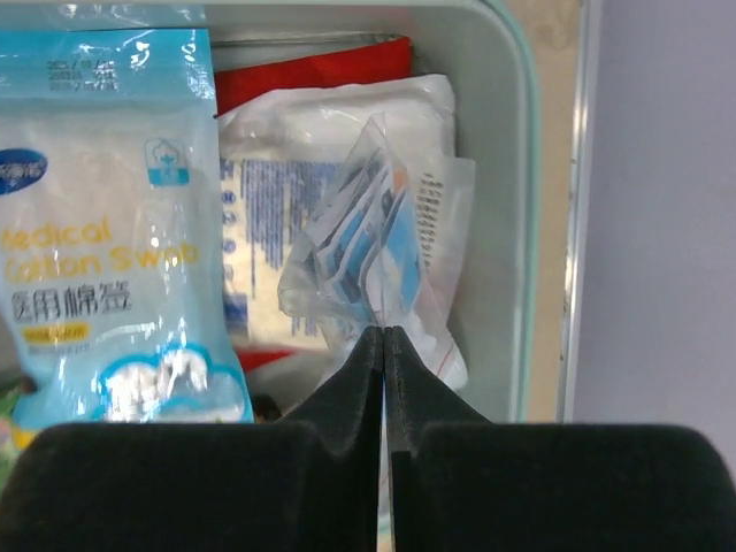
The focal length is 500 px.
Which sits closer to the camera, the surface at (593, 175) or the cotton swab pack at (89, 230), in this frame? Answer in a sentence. Comparing the surface at (593, 175) with the cotton swab pack at (89, 230), the nearer to the camera is the cotton swab pack at (89, 230).
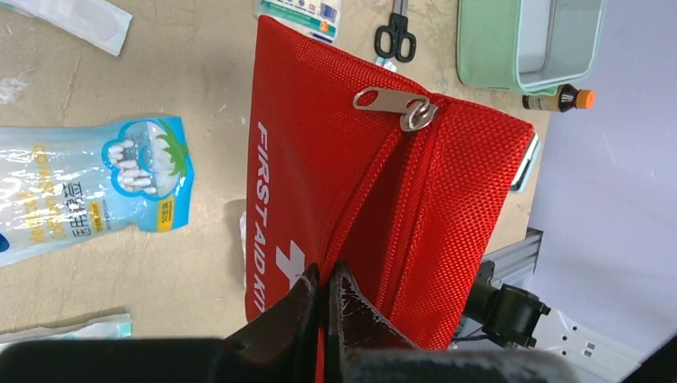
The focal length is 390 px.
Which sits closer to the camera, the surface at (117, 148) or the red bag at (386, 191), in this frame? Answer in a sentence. Comparing the surface at (117, 148) with the red bag at (386, 191), the nearer to the camera is the red bag at (386, 191).
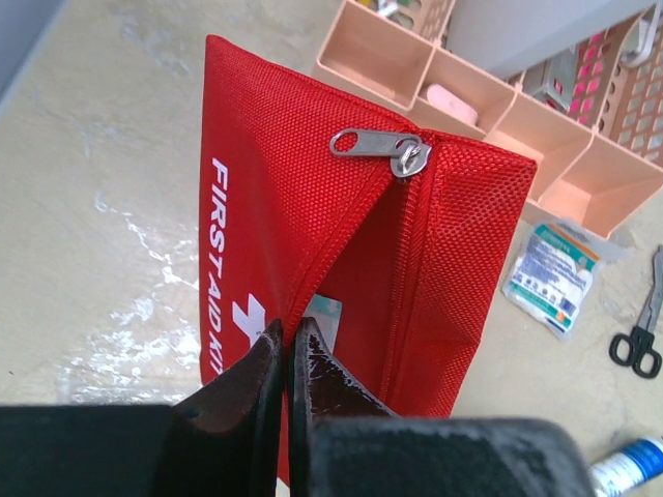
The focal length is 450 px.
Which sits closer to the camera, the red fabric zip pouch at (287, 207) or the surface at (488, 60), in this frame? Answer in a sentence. Comparing the red fabric zip pouch at (287, 207) with the surface at (488, 60), the nearer to the camera is the red fabric zip pouch at (287, 207).
